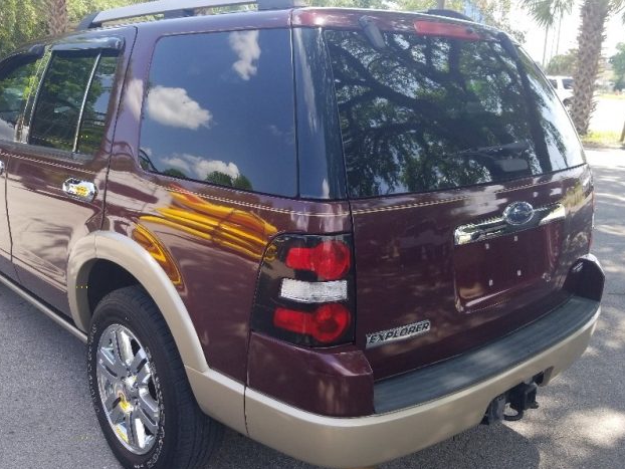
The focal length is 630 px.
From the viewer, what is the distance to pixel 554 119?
297cm

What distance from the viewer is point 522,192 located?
8.29 ft

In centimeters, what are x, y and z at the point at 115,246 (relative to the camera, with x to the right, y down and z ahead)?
(-84, 5, 261)

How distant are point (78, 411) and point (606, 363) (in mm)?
3206

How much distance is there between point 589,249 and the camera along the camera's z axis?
317 cm

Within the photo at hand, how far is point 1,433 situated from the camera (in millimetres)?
3019

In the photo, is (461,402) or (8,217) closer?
(461,402)

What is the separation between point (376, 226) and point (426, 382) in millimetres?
607

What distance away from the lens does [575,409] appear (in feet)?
11.5

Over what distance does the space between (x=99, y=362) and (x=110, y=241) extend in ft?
2.09

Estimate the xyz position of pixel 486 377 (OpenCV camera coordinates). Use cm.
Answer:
(64, 52, 234)

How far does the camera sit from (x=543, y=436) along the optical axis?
322 cm

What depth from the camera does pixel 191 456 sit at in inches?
98.9

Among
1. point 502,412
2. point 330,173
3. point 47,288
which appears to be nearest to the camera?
point 330,173

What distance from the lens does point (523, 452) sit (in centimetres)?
307

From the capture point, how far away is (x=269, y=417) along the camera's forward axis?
2.11m

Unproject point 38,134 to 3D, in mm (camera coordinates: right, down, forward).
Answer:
(-1479, -543, 3304)

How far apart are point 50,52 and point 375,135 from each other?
85.7 inches

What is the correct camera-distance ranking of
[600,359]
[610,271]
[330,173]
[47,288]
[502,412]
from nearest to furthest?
[330,173], [502,412], [47,288], [600,359], [610,271]

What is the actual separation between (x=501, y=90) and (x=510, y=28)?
38.8 meters

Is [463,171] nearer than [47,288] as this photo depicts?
Yes

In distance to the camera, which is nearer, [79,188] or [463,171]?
[463,171]

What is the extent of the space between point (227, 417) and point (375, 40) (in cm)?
146
